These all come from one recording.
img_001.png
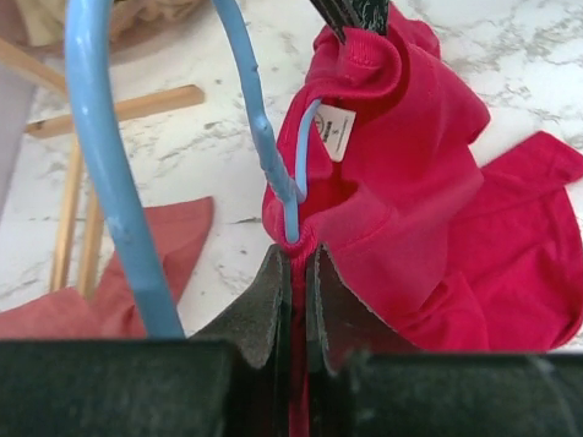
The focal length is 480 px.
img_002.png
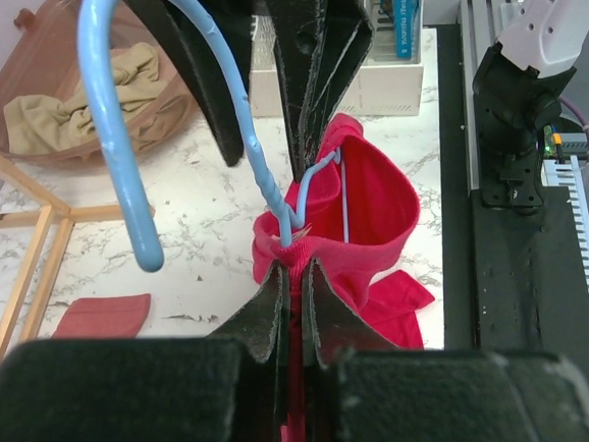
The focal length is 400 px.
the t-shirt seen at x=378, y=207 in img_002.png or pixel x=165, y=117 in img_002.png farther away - Pixel x=165, y=117 in img_002.png
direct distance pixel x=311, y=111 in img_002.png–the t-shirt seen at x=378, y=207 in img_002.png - 10.1 centimetres
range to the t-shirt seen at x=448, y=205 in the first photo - 27.0 centimetres
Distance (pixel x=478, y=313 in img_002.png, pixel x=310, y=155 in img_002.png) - 33.8 centimetres
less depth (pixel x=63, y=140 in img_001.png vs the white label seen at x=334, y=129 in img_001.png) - The white label seen at x=334, y=129 in img_001.png
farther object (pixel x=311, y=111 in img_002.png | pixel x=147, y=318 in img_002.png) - Pixel x=147, y=318 in img_002.png
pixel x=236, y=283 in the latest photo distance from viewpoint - 50.8 centimetres
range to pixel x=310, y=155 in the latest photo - 19.4 centimetres
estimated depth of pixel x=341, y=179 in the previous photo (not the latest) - 21.9 centimetres
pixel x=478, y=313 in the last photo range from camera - 43.5 centimetres
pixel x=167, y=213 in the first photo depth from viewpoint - 53.0 centimetres
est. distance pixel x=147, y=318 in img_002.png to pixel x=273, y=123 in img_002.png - 33.5 centimetres
